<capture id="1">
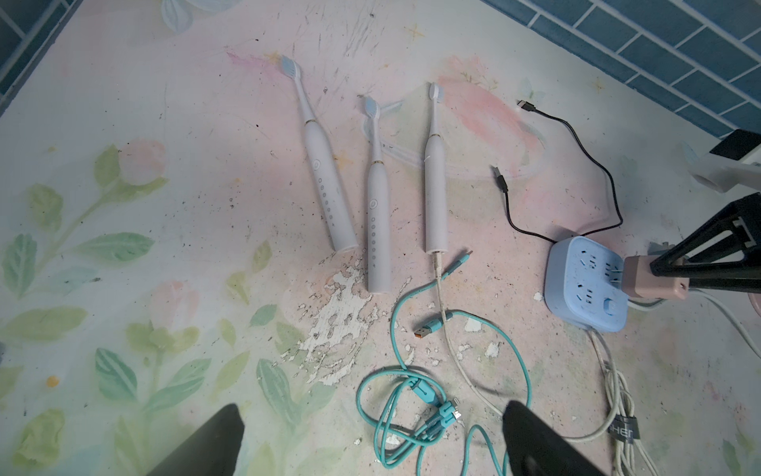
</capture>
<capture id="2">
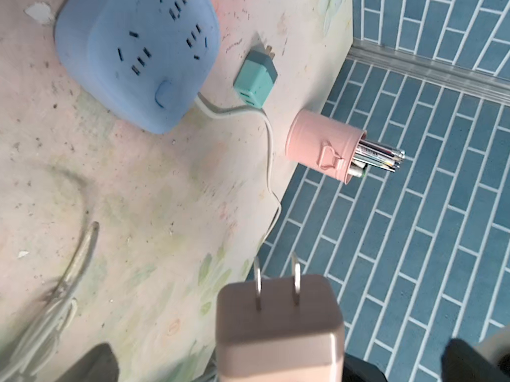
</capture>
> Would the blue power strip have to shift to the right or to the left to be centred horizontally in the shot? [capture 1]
left
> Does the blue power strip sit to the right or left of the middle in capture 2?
left
